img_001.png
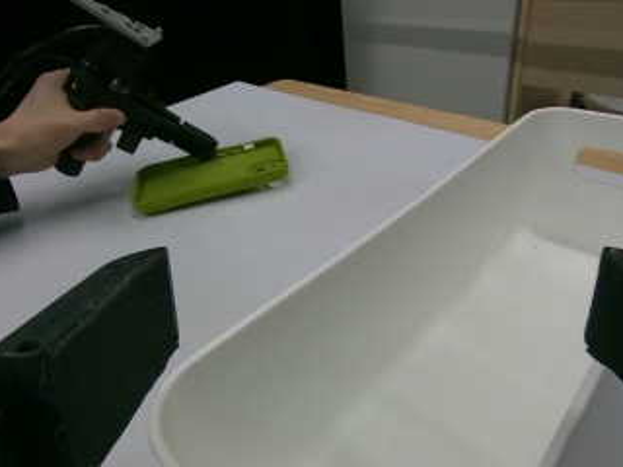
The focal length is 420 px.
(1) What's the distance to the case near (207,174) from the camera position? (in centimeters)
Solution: 43.0
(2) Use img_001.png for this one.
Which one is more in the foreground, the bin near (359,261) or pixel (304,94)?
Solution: bin near (359,261)
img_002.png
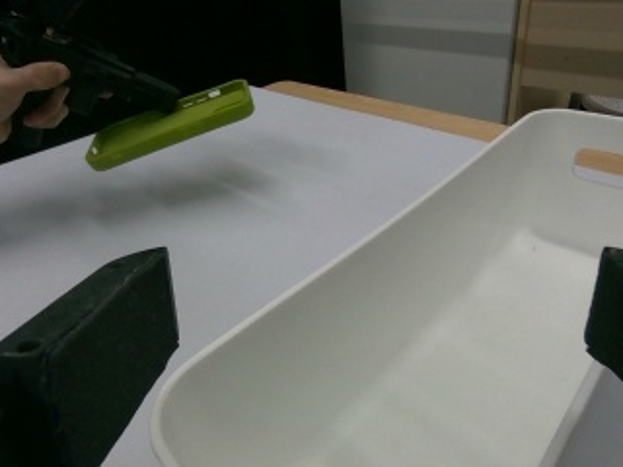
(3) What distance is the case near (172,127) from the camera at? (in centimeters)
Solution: 37.1
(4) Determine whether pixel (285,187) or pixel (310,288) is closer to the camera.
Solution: pixel (310,288)
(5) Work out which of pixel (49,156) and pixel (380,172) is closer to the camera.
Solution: pixel (380,172)
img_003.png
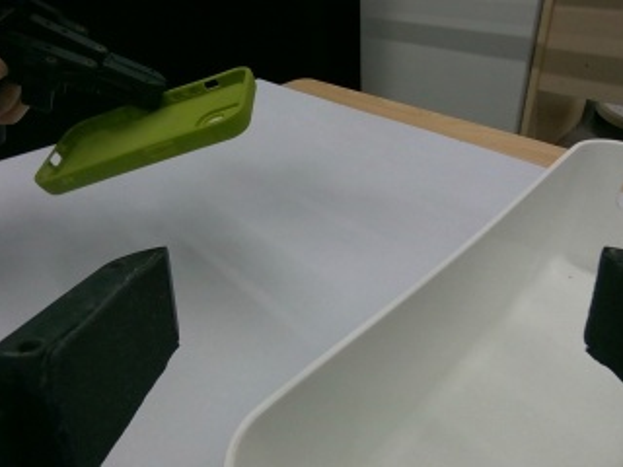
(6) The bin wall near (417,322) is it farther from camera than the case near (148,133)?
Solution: no
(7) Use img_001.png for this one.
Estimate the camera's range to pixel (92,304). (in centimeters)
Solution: 6.9
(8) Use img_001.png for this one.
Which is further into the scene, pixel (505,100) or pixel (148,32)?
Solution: pixel (505,100)
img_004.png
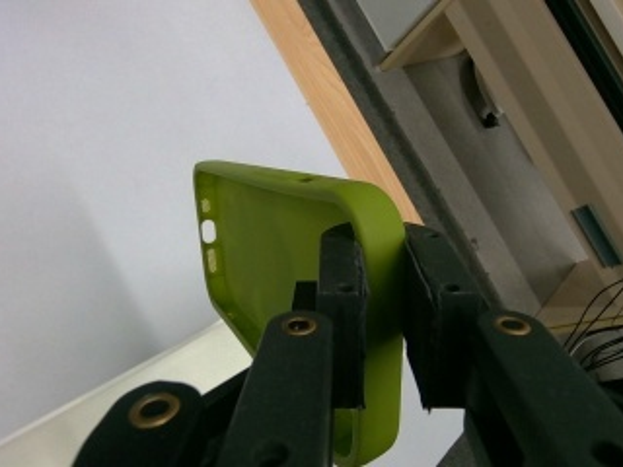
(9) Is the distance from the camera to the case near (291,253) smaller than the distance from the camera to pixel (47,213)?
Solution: yes
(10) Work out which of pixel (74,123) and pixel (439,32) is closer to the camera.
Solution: pixel (74,123)
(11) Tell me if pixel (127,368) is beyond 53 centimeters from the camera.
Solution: no
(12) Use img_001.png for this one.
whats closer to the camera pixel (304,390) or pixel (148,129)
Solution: pixel (304,390)
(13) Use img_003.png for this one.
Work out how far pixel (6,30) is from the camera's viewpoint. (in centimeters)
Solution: 27.2
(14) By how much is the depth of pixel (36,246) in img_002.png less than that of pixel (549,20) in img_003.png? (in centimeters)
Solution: 85.8
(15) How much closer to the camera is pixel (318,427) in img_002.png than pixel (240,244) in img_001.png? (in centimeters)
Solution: 15.0
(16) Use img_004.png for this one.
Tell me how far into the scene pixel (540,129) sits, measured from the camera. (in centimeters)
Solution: 129.1
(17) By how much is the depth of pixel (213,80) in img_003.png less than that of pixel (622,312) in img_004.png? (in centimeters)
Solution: 96.4
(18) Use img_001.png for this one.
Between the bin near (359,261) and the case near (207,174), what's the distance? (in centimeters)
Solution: 29.2
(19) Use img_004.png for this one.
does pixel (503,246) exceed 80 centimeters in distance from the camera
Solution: yes
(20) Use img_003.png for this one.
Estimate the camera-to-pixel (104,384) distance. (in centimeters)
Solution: 6.8
